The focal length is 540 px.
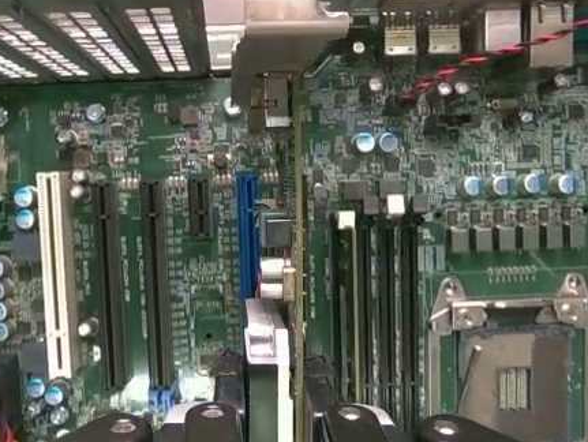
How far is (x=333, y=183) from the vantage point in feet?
0.774

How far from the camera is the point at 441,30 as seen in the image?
0.220m

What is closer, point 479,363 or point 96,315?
point 96,315

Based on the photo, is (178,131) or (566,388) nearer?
(178,131)

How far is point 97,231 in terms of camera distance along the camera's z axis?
0.728 feet

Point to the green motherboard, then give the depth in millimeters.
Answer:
(184, 149), 226 millimeters

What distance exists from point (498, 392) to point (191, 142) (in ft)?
0.574

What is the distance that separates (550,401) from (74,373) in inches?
8.26

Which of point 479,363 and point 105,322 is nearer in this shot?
point 105,322

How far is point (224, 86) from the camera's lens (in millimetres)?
227

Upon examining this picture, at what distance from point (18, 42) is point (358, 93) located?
137 millimetres

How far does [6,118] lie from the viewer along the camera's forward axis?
0.215m

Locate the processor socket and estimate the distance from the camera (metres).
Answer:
[513, 373], 0.251 metres

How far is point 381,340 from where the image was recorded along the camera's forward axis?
9.52 inches

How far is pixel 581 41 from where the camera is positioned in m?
0.241

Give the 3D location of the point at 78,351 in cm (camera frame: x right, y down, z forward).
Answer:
(-9.2, 5.6, 22.3)

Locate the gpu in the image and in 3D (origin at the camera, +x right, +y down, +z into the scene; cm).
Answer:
[269, 381], at (-0.6, 4.0, 13.6)

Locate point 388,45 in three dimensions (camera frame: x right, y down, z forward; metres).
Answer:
(0.037, -0.070, 0.218)

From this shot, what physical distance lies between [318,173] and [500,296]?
98 mm

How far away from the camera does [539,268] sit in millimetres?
250
